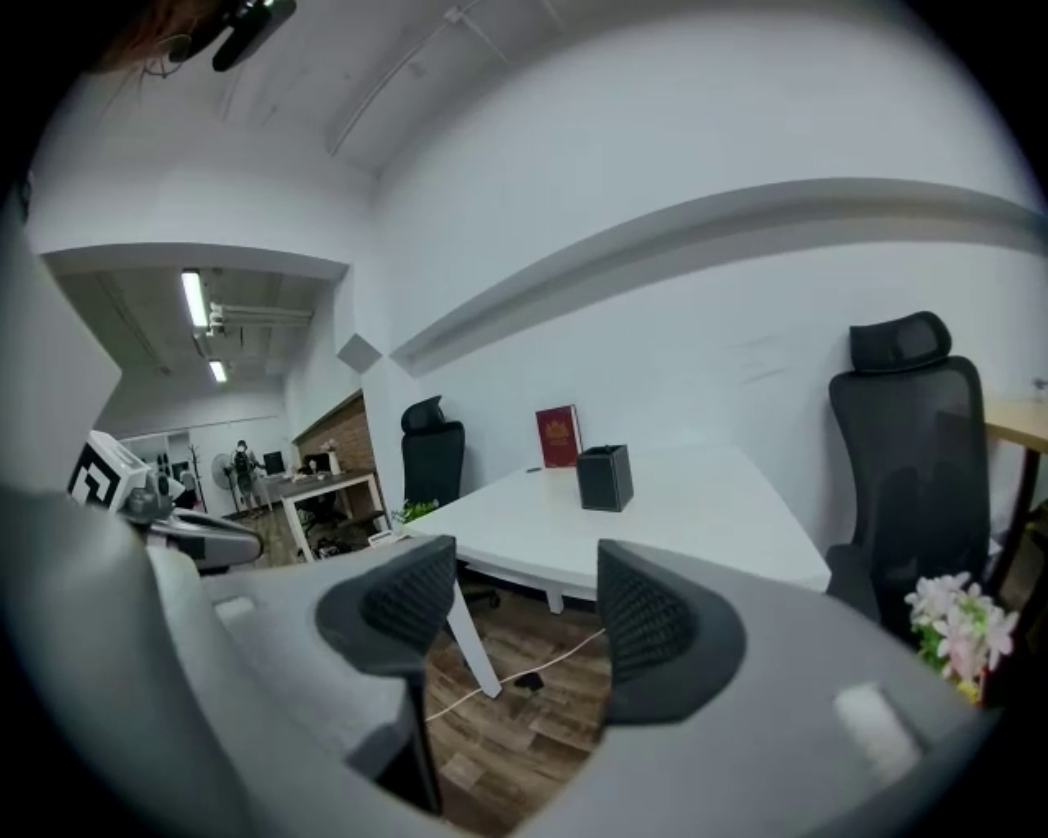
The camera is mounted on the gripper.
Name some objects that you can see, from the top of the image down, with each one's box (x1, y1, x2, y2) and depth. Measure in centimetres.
1. black office chair: [401, 396, 499, 607]; 115.2 cm
2. red book: [535, 406, 581, 468]; 89.3 cm
3. black pen holder: [576, 445, 634, 512]; 45.8 cm
4. white desk: [406, 447, 830, 612]; 37.8 cm
5. black office chair: [298, 493, 347, 535]; 258.1 cm
6. green potted plant: [393, 499, 439, 525]; 102.7 cm

